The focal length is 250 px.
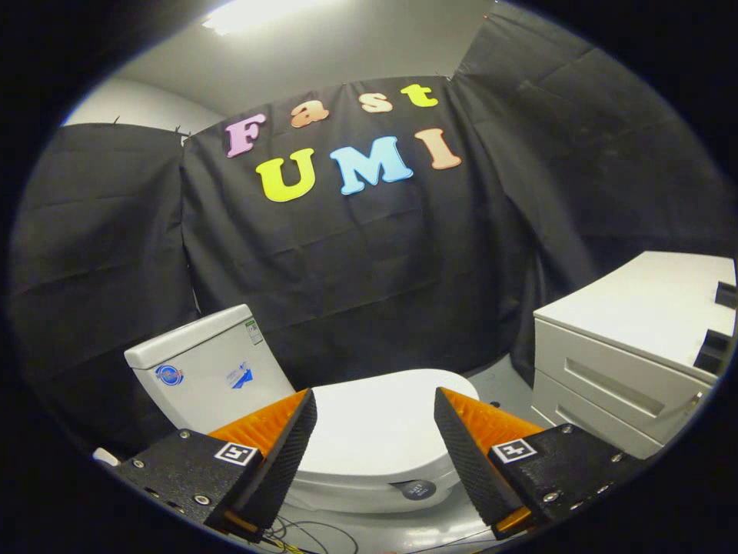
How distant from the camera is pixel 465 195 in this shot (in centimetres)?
109.7

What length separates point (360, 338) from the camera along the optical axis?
119.1cm

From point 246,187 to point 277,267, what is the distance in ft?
1.848

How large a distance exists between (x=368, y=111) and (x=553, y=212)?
117.4 cm

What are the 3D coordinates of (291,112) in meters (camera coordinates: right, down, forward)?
(-0.519, -1.229, 1.201)

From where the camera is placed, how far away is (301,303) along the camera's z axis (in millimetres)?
1185

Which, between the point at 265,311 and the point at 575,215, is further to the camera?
the point at 265,311

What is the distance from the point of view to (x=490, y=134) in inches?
35.26

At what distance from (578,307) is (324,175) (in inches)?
48.70

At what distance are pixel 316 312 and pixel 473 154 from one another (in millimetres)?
1236

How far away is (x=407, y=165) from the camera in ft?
3.703

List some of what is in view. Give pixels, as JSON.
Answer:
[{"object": "white drawer cabinet", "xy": [637, 350]}, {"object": "small dark round button", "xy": [417, 488]}]

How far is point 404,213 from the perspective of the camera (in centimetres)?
113.8

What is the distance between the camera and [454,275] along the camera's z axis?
1145mm

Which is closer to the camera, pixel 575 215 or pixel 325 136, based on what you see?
pixel 575 215

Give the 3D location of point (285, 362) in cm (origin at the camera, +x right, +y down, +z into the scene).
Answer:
(-45.4, 52.2, 121.0)

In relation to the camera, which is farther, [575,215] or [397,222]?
[397,222]

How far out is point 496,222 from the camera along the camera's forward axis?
1052 mm
